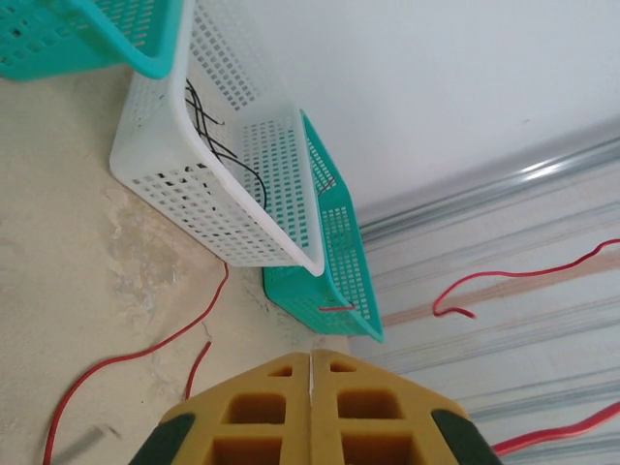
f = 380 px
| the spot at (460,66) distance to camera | 0.711 meters |
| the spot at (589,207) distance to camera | 0.819 meters |
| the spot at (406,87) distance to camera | 0.733 meters |
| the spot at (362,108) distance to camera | 0.763 meters |
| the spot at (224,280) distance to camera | 0.426 meters |
